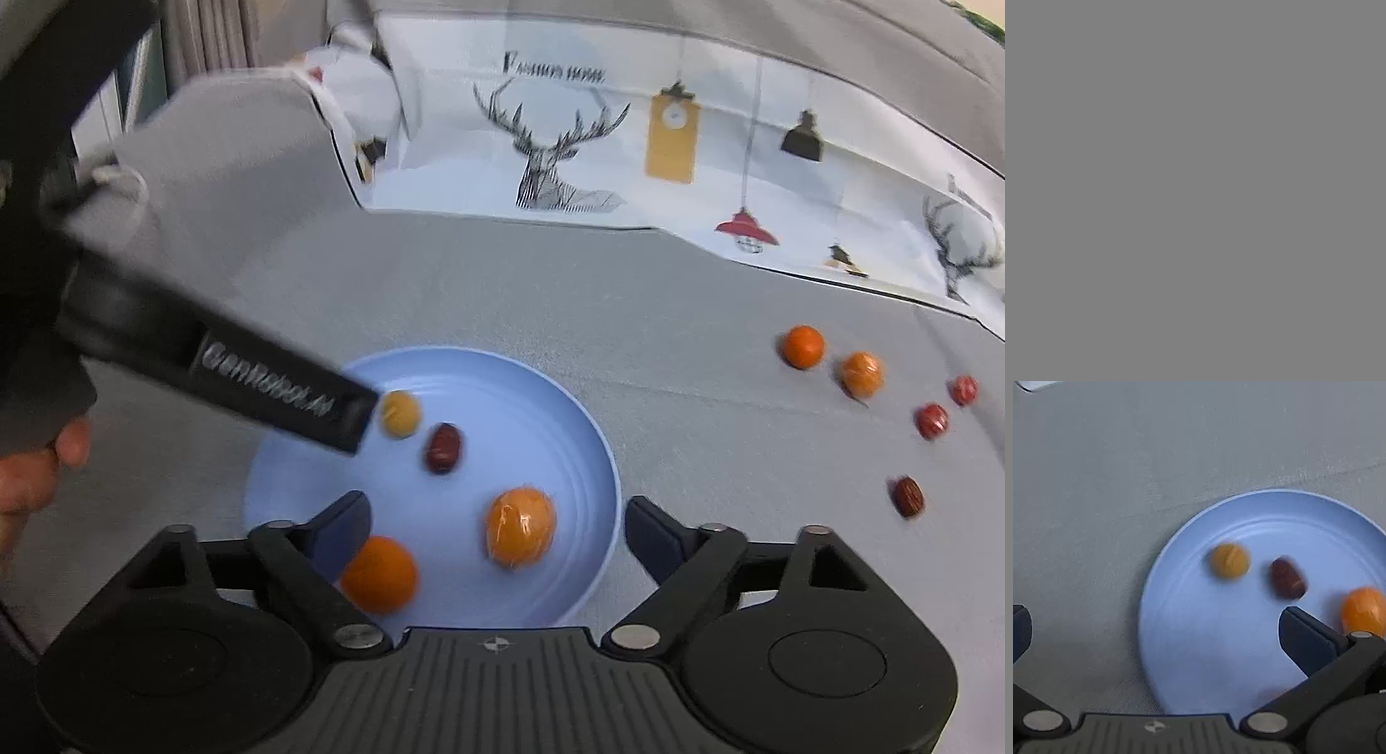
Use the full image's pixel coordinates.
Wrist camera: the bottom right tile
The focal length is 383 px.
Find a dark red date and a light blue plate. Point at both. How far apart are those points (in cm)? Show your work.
Dark red date: pixel (1288, 578), depth ≈ 24.3 cm
Light blue plate: pixel (1221, 668), depth ≈ 22.6 cm
Offset in the image plane ≈ 7.2 cm
Depth offset = 24.3 − 22.6 = 1.7 cm
Total distance = √(offset in the image plane² + depth offset²) = √(7.2² + 1.7²) = 7.4 cm
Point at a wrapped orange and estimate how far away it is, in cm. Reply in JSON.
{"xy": [1365, 612], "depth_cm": 21.3}
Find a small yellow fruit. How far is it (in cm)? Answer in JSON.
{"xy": [1229, 561], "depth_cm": 25.2}
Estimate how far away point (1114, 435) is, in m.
0.358
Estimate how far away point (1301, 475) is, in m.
0.314
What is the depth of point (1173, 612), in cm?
24.3
